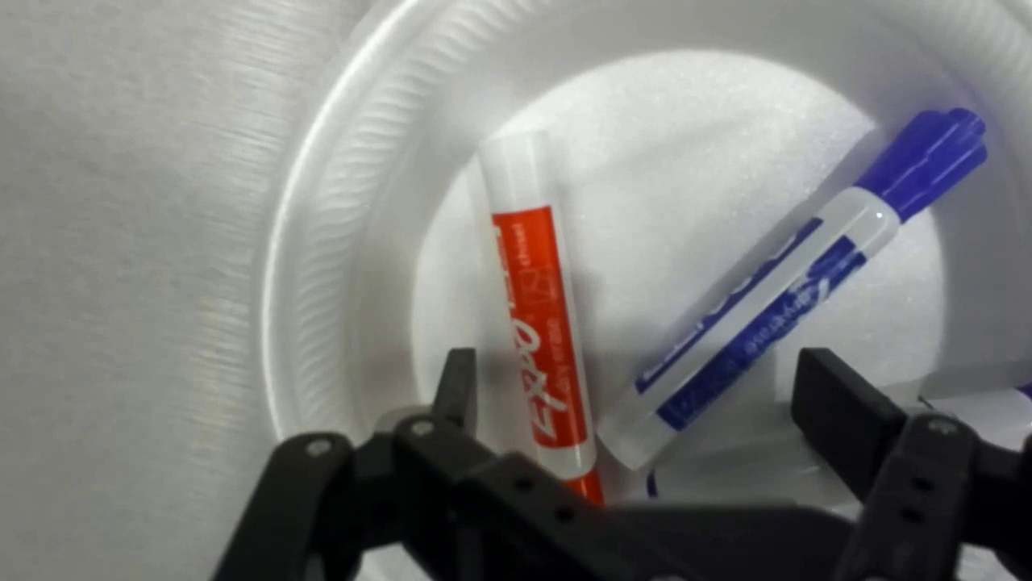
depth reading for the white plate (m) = 0.155
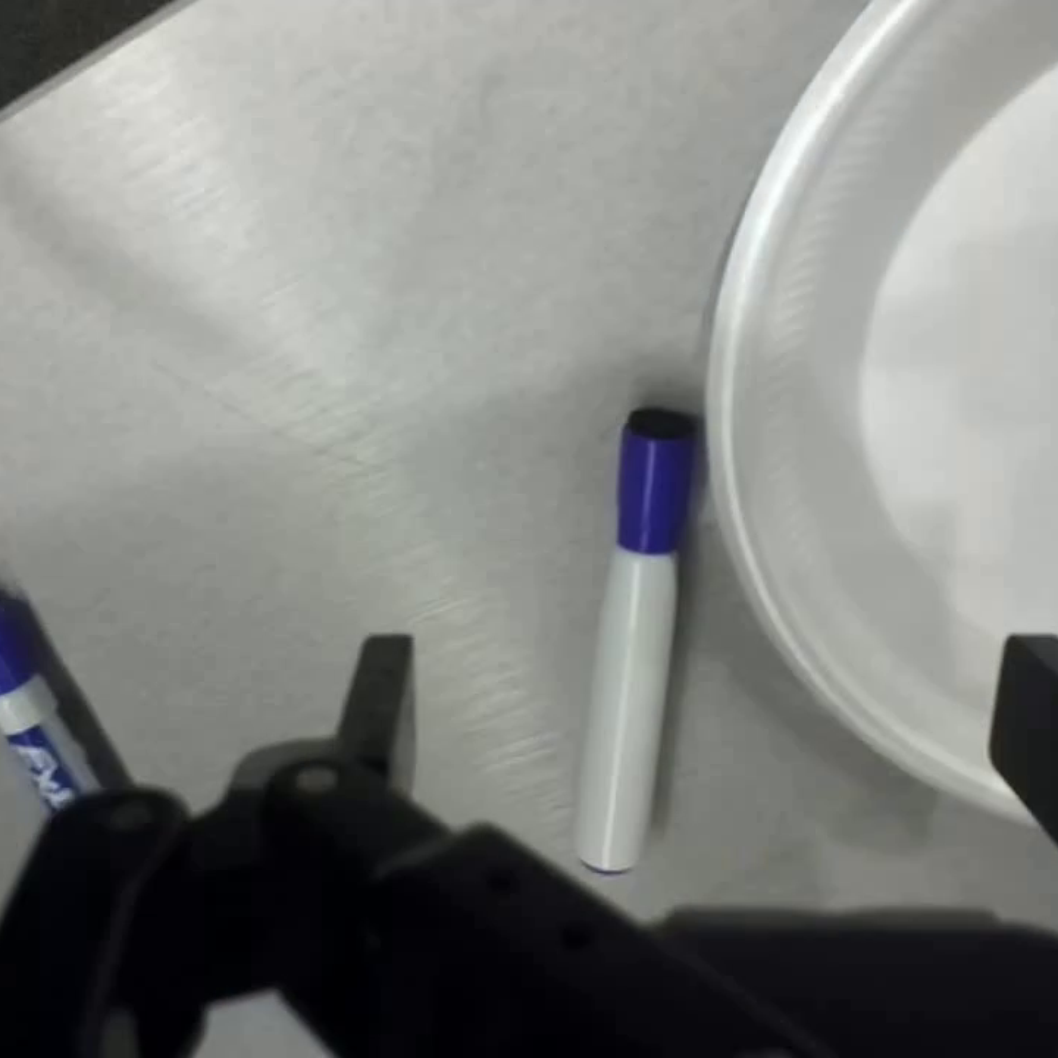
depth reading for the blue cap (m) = 0.253
